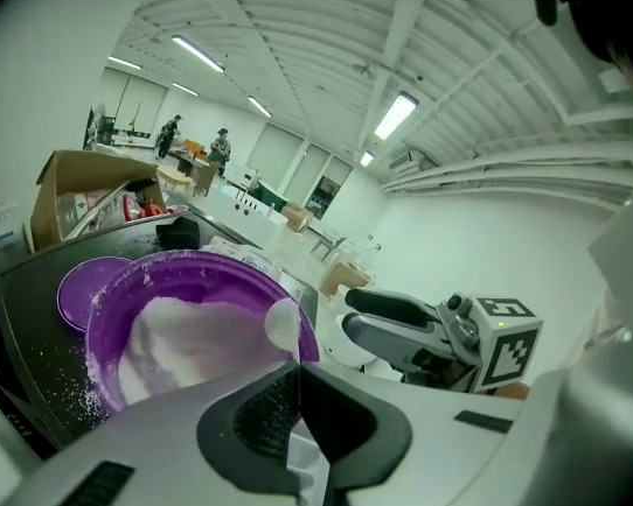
### the depth at the white plastic scoop seen at (284,322)?
About 5.1 inches.

### Out of the round purple tub seen at (194,322) and the spot at (341,391), which is closer in?
The spot at (341,391).

### the depth at the spot at (143,251)?
About 10.7 inches.

### What's the distance to the spot at (296,328) from the camera position?
About 4.9 inches.

### Which one is deeper in the image, the spot at (225,300) or the spot at (339,294)?
The spot at (339,294).

### Pick the farther one: the spot at (301,248) or the spot at (192,352).
The spot at (301,248).

### Can you measure the spot at (301,248) to the round purple tub seen at (194,322)?
About 162.5 inches.

